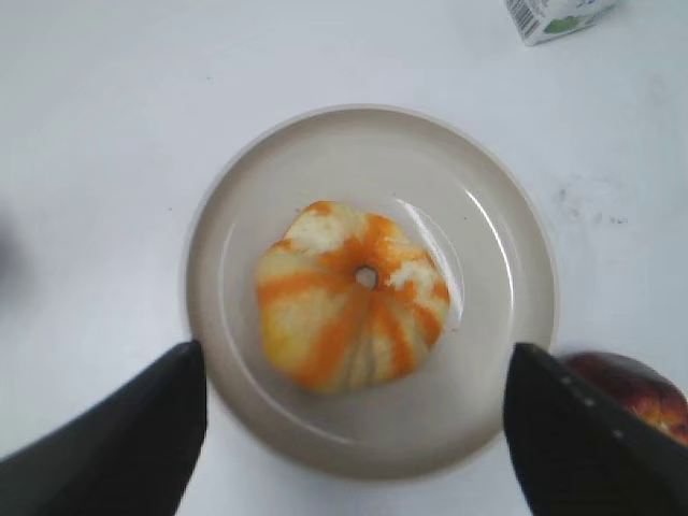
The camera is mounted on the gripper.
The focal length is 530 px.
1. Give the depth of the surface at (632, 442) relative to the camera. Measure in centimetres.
7.8 centimetres or so.
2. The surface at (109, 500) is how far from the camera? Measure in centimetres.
Maybe 7.6 centimetres.
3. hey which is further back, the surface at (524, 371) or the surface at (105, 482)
the surface at (524, 371)
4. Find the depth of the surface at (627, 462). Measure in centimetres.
7.4 centimetres, roughly.
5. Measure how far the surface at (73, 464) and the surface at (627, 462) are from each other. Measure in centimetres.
Just about 7.6 centimetres.
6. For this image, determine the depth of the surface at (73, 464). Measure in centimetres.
7.2 centimetres, roughly.
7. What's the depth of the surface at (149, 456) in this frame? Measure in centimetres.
Somewhere near 9.1 centimetres.
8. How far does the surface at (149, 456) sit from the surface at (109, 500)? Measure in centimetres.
About 1.5 centimetres.
